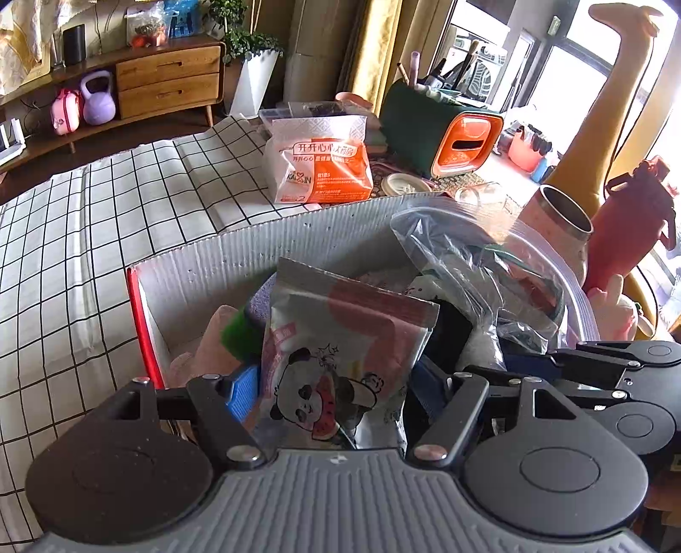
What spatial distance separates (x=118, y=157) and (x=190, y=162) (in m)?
0.147

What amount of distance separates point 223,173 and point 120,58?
1.254 metres

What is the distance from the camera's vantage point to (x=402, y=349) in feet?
0.425

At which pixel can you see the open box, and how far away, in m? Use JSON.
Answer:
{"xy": [264, 242], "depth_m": 0.225}

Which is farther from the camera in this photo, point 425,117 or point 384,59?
point 384,59

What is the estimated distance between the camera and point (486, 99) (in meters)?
1.810

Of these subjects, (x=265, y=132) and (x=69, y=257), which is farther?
(x=265, y=132)

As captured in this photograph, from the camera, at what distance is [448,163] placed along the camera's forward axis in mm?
488

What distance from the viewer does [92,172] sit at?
373mm

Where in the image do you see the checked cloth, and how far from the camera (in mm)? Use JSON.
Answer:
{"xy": [85, 238], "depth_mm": 300}

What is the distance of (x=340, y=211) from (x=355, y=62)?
1.455 metres

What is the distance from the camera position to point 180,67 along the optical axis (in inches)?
42.72

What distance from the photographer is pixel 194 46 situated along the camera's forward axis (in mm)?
1046

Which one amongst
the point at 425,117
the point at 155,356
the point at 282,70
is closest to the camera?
the point at 155,356

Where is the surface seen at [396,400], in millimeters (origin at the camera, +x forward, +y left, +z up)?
(126, -25, -49)

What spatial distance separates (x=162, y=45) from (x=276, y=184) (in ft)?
4.737

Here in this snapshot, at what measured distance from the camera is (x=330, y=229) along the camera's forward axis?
0.253 metres

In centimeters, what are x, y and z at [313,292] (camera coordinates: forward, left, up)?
(13.7, 1.0, -0.4)

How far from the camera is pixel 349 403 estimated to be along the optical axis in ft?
0.423

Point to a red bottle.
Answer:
(629, 229)
